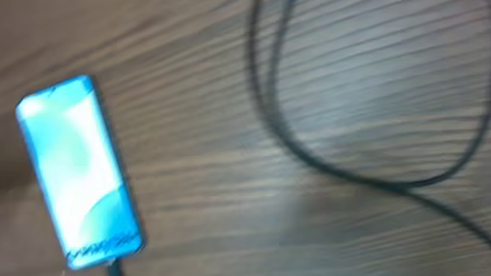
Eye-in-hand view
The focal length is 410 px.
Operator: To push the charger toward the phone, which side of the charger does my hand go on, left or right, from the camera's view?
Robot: right
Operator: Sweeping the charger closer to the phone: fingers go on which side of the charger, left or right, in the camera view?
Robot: right
